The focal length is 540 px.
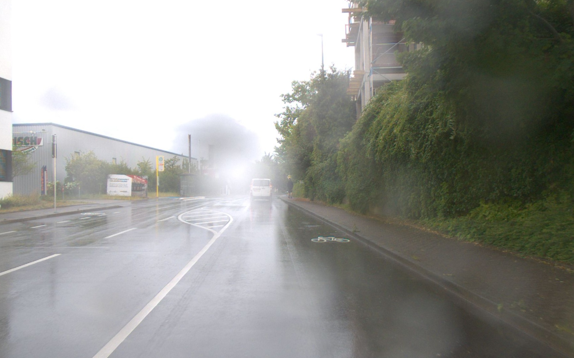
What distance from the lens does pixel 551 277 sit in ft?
24.2

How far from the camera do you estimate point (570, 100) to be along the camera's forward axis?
444 inches

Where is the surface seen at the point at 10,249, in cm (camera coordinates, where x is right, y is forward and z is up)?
(-1500, 2965, -366)

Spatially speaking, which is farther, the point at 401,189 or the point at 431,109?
the point at 401,189

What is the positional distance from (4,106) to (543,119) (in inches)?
1100

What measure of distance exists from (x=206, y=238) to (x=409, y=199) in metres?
6.64

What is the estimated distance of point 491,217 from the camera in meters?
12.3

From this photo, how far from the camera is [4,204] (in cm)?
2616

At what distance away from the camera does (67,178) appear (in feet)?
147

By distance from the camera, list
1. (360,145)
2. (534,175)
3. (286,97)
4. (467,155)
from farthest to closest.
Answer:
1. (286,97)
2. (360,145)
3. (467,155)
4. (534,175)

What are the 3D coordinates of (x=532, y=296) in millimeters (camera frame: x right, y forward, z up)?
(2925, 6427, -1331)

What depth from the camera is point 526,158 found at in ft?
38.2

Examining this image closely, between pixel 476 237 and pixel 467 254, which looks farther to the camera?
pixel 476 237

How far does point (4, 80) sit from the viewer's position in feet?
98.2

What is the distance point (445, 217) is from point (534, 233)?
476 centimetres

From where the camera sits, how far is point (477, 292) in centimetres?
704

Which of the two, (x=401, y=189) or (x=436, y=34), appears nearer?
(x=436, y=34)

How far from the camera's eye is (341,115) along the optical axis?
32.9 meters

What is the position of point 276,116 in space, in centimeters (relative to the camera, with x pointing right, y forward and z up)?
(-109, 5877, 644)

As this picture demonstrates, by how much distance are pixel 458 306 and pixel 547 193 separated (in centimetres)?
365

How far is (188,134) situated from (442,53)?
63.1m

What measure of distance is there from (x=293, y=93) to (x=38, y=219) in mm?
37626

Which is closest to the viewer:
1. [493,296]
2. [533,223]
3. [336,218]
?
[493,296]
